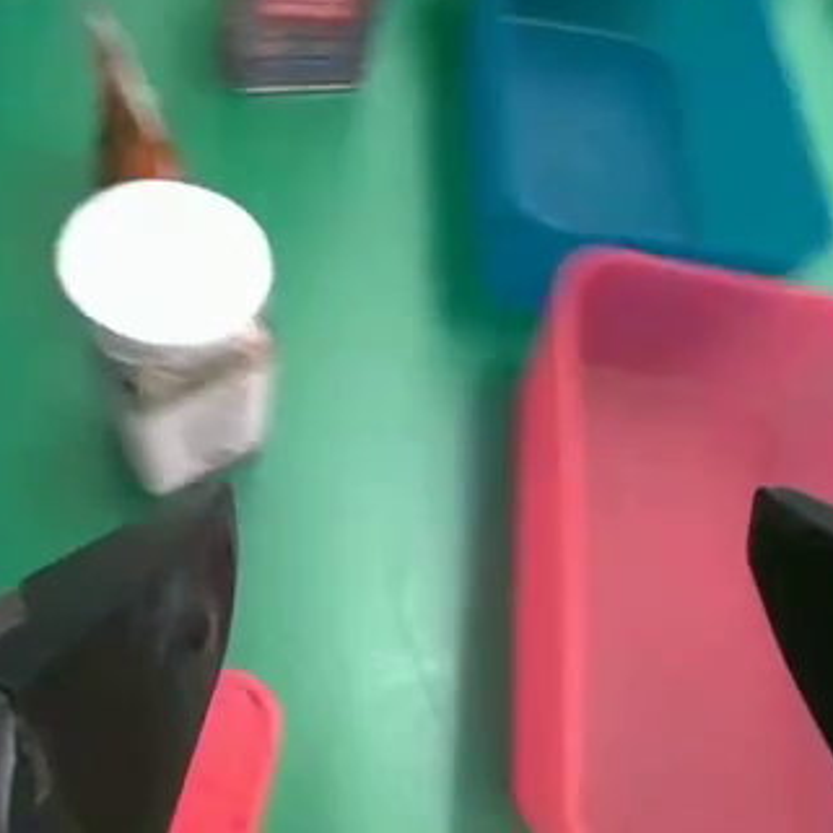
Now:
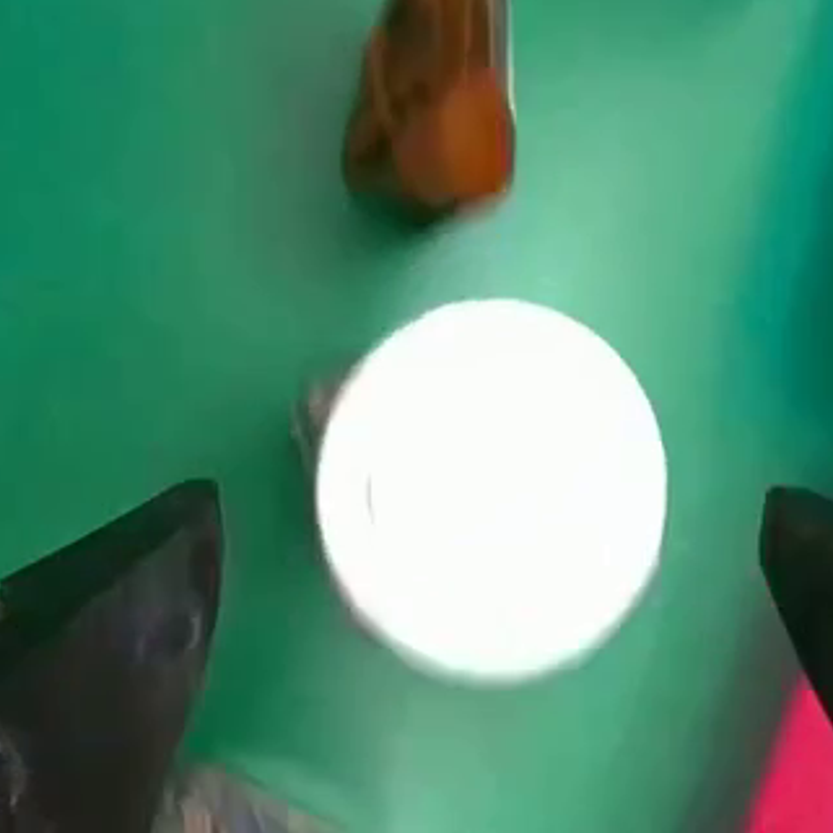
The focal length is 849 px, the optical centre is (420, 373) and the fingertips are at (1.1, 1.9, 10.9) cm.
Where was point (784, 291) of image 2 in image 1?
[425, 268]
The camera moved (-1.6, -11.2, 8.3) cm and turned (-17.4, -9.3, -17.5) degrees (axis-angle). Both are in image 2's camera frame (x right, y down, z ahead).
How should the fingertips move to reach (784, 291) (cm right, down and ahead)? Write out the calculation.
Same point in image 1: (425, 268)
Lens distortion: small
With the camera's turn undone = (425, 268) rotated by (17.4, 9.3, 17.5) degrees = (647, 16)
Disparity in y = 16 - 291 = -275 px
Pixels from centre = 16 - 373 = -357 px
Depth = (focal length * move down - pixels from centre * move ahead) / disparity = (849 * (-11.2) - (-357) * 8.3) / (-275) = (-9508.8 - (-2963.1)) / (-275) = -6545.7 / (-275) = 23.8 cm
Right of the camera = (x - centre x) * depth / focal length = (784 - 420) * 23.8 / 849 = 10.2 cm
Down from the camera = (y - centre y) * depth / focal length = (291 - 373) * 23.8 / 849 = -2.3 cm
Offset = (right, down, depth) - fingertips = (10.2, -2.3, 23.8) - (1.1, 1.9, 10.9) = (9.1, -4.2, 12.9) cm
Would closing now pinch that exact spot? no
